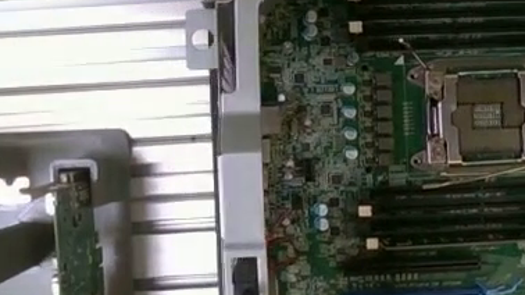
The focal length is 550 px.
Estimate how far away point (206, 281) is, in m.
0.381
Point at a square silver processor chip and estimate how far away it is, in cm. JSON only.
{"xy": [488, 102], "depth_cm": 35.6}
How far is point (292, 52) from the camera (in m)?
0.357
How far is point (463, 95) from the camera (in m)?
0.355
